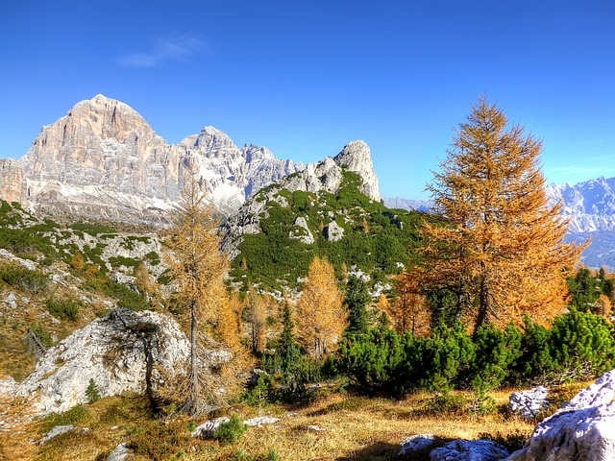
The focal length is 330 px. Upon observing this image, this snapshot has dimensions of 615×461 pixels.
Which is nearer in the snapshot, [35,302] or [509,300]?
[509,300]

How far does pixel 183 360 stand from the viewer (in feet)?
64.7

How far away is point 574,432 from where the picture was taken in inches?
136

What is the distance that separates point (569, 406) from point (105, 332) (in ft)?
78.5

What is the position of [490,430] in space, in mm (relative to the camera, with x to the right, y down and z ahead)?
(4255, 4657, 7574)

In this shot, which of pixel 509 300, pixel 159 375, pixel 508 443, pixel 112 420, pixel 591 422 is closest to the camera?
pixel 591 422

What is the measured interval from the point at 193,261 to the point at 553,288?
15.3m

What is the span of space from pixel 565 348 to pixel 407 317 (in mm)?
17936

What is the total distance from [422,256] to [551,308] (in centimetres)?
543

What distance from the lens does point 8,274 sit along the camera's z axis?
29.7 meters

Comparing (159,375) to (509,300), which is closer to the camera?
(509,300)

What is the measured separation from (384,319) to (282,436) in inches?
908

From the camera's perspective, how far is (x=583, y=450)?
10.8 feet

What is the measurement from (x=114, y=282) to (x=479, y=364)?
52713 millimetres

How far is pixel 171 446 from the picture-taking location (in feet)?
28.2

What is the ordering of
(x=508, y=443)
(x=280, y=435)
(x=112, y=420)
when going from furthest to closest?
1. (x=112, y=420)
2. (x=280, y=435)
3. (x=508, y=443)

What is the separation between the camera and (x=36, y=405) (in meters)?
16.1

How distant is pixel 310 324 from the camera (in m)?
36.4

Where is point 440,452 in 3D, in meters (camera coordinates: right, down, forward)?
(2.32, 3.88, 5.68)

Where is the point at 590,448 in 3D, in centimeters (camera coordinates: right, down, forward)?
(279, 216, 321)

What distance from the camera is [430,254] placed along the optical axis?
47.8 ft

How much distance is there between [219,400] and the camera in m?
15.2

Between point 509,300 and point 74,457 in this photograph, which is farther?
point 509,300
